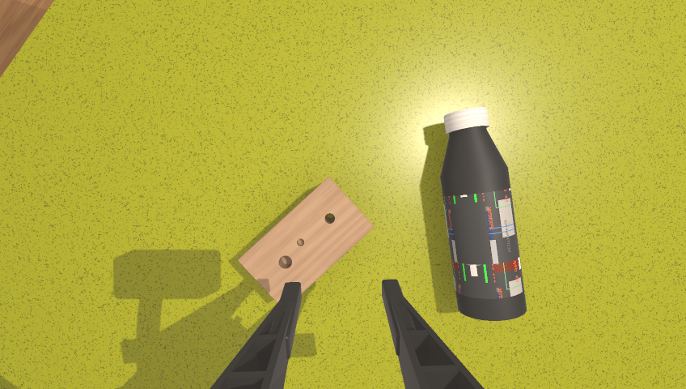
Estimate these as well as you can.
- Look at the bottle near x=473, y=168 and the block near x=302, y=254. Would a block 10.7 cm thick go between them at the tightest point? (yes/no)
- no
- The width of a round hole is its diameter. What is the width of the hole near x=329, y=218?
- 0.7 cm
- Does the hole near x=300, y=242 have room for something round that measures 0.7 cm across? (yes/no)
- no
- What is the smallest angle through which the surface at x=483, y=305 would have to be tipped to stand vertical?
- 55°
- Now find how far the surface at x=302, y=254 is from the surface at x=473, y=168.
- 12.8 cm
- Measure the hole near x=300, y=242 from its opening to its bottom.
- 0.5 cm
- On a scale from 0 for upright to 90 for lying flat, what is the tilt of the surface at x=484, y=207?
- 76°
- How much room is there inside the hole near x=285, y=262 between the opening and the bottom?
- 1.3 cm
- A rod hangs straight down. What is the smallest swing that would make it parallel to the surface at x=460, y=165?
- 43°
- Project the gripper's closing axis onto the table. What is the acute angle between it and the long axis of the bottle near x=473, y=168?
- 84°
